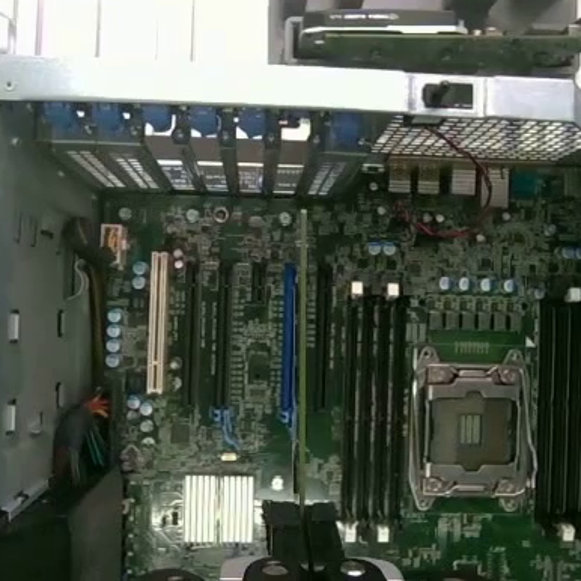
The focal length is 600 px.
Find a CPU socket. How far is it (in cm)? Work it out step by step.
Position in the image: (470, 429)
Edge pixels: (473, 365), (473, 495)
Span in pixels = 495 - 365 = 130 px
Actual span: about 8.2 cm
Distance = focal length * actual span / span in pixels = 600 * 8.2 / 130 = 37.8 cm
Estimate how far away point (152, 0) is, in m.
0.393
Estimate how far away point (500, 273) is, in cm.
37.9
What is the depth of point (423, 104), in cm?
22.8
